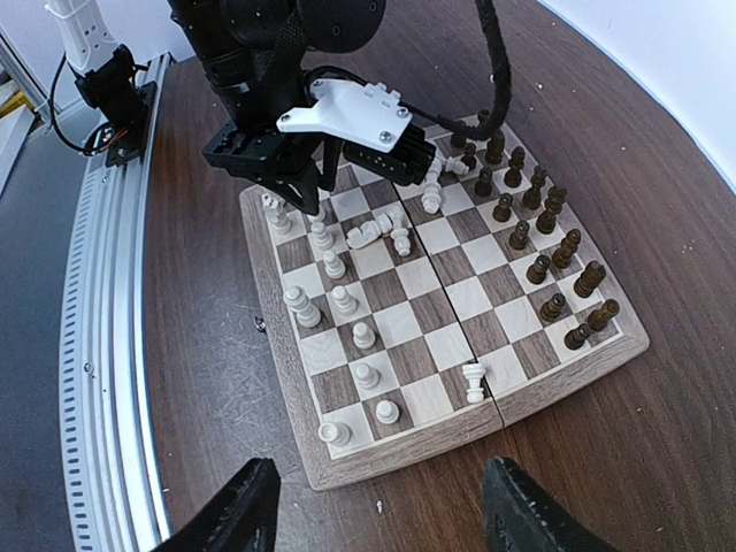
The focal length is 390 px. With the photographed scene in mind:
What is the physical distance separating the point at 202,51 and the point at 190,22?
0.78 inches

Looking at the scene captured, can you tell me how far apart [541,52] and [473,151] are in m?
0.308

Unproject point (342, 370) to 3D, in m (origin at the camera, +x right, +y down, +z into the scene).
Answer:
(-0.023, 0.072, 0.282)

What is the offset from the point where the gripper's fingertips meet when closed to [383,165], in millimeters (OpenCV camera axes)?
(4, -119, 136)

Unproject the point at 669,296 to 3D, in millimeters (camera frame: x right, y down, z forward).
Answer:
(281, 22, 297)

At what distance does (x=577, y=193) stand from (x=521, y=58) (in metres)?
0.256

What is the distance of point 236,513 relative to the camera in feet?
0.220

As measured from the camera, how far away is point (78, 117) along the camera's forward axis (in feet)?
1.854

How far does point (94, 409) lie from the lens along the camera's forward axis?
11.91 inches

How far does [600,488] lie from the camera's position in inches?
9.26

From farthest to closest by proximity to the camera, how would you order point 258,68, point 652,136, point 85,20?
1. point 652,136
2. point 85,20
3. point 258,68

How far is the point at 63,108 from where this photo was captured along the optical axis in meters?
0.589

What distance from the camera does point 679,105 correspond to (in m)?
0.404

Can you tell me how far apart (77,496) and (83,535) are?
0.040m

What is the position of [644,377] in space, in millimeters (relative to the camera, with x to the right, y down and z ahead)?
(230, 89, 269)

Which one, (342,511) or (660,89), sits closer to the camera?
(342,511)

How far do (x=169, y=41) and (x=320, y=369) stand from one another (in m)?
0.709

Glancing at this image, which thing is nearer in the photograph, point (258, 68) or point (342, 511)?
point (258, 68)

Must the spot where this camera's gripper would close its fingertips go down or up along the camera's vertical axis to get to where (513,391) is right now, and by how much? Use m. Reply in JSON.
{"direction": "down", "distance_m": 0.030}

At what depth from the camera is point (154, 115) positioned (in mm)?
512

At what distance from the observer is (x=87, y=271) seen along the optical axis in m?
0.381

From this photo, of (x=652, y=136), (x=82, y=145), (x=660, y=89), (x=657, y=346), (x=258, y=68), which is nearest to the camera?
(x=258, y=68)

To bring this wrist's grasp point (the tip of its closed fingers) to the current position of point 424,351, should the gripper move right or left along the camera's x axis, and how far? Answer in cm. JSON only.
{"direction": "right", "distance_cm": 3.6}

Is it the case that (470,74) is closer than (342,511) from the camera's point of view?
No

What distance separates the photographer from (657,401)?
0.257 metres

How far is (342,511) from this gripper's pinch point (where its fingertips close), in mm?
205

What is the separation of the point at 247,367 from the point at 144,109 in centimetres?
45.5
